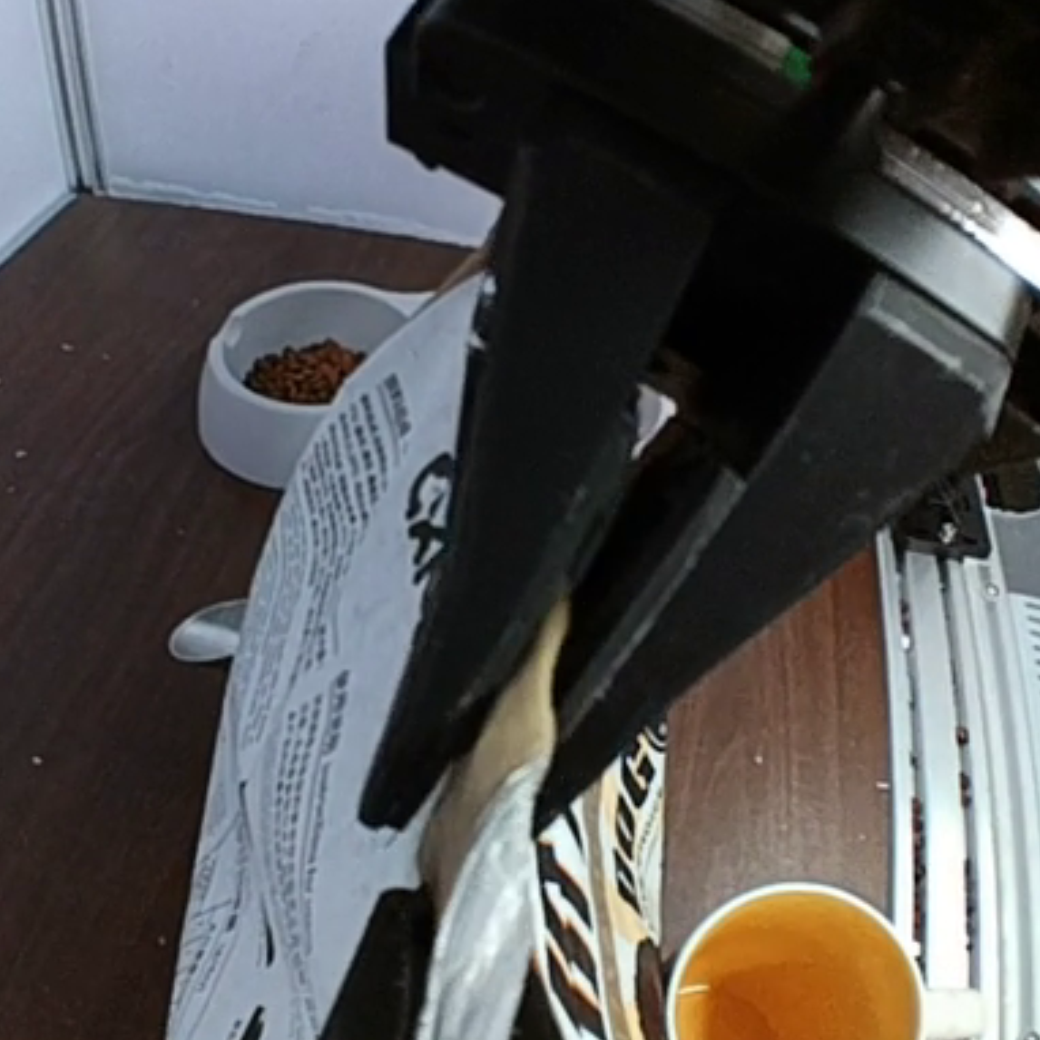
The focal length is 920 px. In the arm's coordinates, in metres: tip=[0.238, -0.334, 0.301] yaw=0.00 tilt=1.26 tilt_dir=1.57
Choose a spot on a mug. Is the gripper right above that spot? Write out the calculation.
Mug: pixel (799, 984)
Going straight down, the gripper lands at: (442, 930)
Offset right in the image: about 0.141 m
Offset up in the image: about 0.050 m (as if seen from straight overhead; perspective puts the point's pixel below the landing spot)
Image right, in the arm's axes = (cos(yaw), sin(yaw)) = (cos(0.00), sin(0.00)) = (1.000, 0.000)
Image up, in the arm's axes = (-sin(yaw), cos(yaw)) = (0.000, 1.000)
Move = offset right * image right + offset up * image up = 0.141 * (1.000, 0.000) + 0.050 * (0.000, 1.000) = (0.141, 0.050) m
Target = tip + move = (0.238, -0.334) + (0.141, 0.050) = (0.379, -0.284) m
Distance to move = sqrt(0.141^2 + 0.050^2) = 0.150 m
Lined up (within 0.02 m)? 0.150 >= 0.02, so no
